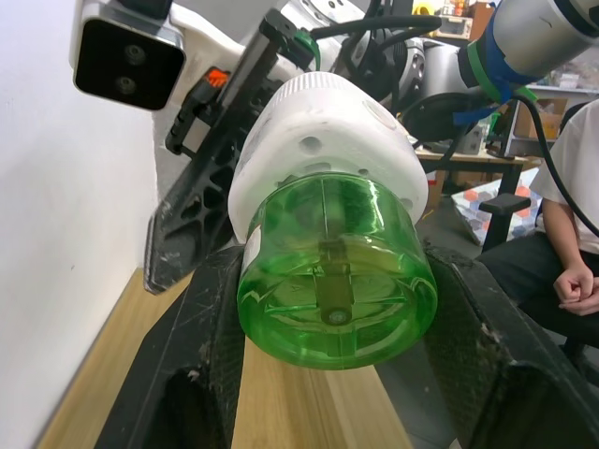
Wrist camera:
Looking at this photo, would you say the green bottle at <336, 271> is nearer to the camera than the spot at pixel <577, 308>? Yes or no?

yes

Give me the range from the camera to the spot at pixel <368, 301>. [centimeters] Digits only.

7.5

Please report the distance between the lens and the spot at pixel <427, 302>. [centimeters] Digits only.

7.4

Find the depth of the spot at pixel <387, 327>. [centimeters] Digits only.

7.9

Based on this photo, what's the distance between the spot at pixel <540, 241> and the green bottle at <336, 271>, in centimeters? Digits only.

106.9

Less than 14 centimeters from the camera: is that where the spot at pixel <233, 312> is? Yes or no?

yes

